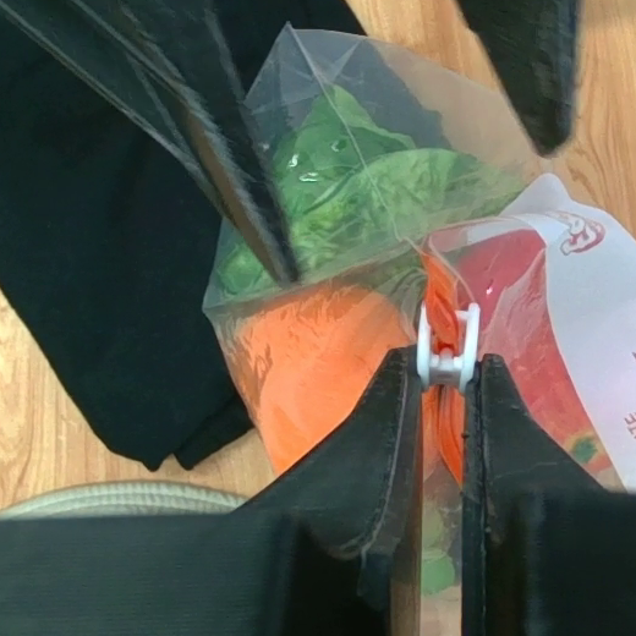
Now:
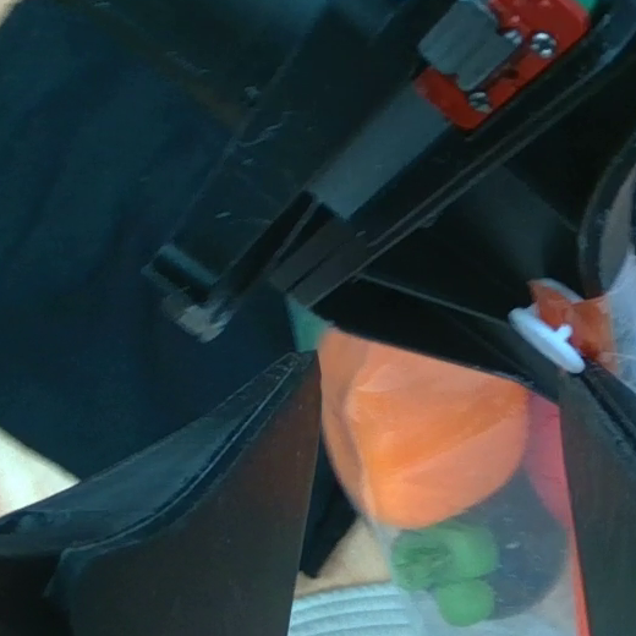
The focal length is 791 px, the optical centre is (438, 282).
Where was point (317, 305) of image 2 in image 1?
moved
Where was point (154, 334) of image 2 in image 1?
[130, 194]
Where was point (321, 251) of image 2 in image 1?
moved
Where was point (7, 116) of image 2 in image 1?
out of view
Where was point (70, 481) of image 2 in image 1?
out of view
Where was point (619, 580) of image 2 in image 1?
on the gripper
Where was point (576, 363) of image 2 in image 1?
moved
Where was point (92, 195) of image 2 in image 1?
hidden
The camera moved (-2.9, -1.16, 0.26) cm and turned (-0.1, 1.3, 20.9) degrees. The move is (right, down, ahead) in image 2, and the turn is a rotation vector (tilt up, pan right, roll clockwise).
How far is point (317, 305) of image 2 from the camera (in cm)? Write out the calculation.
Match in image 1: it moved, so can't triangulate
Estimated depth ≈ 15.1 cm
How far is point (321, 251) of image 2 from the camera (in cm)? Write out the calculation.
Match in image 1: it moved, so can't triangulate
Estimated depth ≈ 13.1 cm
